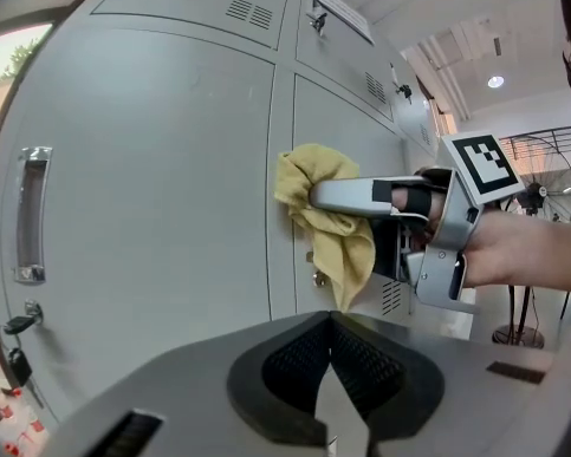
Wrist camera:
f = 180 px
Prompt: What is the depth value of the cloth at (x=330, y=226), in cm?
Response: about 16.5 centimetres

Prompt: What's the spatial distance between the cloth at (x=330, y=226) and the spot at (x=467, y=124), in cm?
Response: about 571.2 centimetres

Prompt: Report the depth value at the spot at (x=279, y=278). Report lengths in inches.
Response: about 7.3 inches

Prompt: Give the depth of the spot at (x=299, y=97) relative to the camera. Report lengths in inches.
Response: about 8.2 inches

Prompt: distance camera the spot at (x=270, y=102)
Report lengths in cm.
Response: about 18.9 centimetres

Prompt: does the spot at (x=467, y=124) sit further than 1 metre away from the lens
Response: yes

